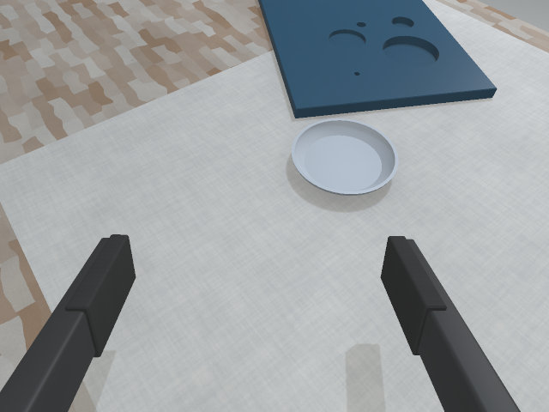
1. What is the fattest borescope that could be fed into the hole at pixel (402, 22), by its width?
Approx. 19 mm.
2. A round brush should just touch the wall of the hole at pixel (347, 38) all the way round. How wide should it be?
Approx. 30 mm.
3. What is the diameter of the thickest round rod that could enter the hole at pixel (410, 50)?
Approx. 44 mm.
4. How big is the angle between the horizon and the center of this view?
Approx. 52°.
